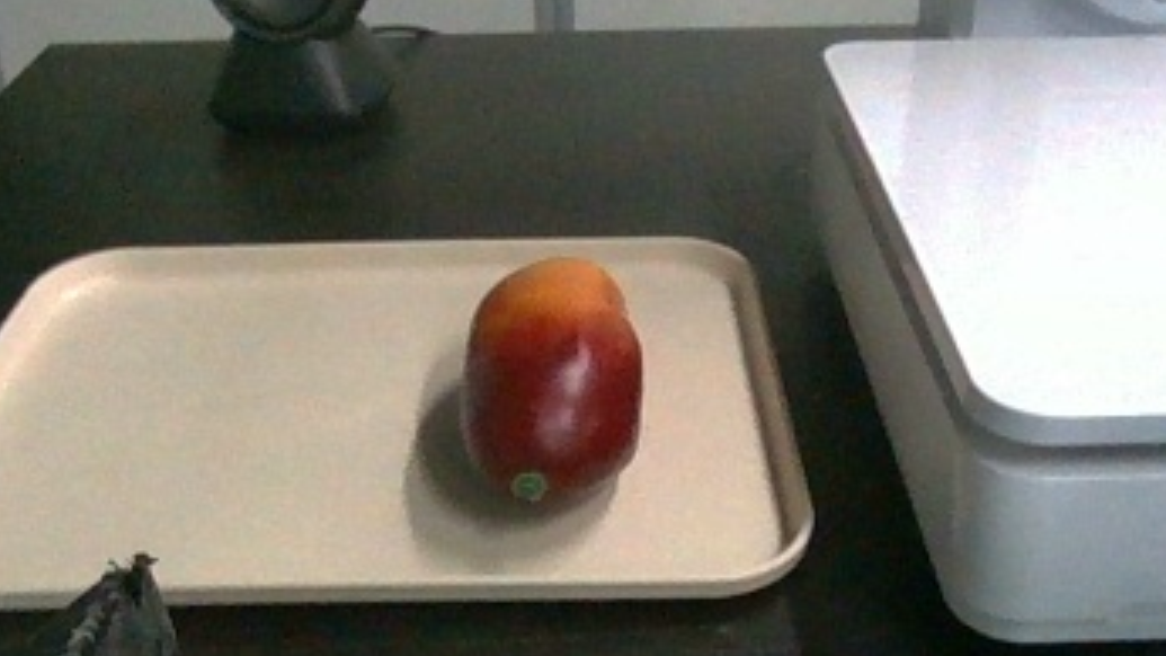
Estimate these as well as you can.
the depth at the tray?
The depth of the tray is 494 mm.
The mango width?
The breadth of the mango is about 58 mm.
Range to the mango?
Along the camera's viewing axis, the mango is 427 mm out.
